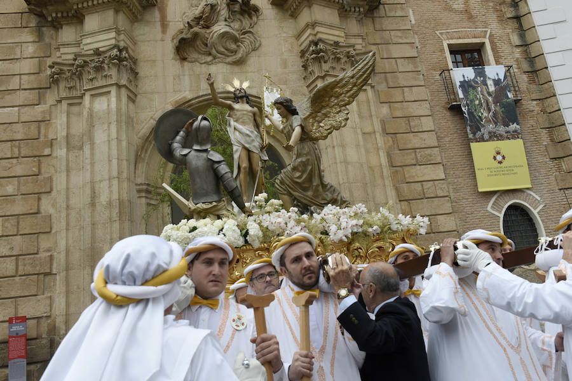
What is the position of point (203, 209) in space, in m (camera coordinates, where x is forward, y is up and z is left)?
(8.34, -0.34, 1.44)

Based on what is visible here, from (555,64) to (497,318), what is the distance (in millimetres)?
14695

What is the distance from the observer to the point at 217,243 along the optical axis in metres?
3.55

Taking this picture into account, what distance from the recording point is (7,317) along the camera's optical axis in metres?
11.2

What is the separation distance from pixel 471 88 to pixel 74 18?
1202 centimetres

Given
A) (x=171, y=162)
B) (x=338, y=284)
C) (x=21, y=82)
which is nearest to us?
(x=338, y=284)

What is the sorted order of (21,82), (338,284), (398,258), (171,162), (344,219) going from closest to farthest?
(338,284)
(398,258)
(344,219)
(171,162)
(21,82)

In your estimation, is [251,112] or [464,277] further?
[251,112]

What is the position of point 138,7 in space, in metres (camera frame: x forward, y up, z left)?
(13.44, 5.16, 4.16)

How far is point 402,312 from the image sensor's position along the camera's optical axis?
11.1ft

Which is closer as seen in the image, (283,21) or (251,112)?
(251,112)

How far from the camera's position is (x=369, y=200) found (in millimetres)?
12562

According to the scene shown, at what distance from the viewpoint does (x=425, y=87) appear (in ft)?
48.8

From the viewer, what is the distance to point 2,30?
13.5 m

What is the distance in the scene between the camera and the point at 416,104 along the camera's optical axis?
47.0 ft

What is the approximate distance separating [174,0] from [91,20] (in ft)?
8.21

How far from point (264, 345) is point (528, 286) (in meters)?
1.72

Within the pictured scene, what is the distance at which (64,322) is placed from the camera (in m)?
11.2

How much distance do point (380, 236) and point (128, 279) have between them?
624 centimetres

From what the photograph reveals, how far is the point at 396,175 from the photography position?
44.4ft

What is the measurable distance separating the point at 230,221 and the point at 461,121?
10.5 meters

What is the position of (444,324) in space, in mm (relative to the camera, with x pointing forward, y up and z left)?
(3611, -1021, -1204)

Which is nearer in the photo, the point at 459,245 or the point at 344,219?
the point at 459,245
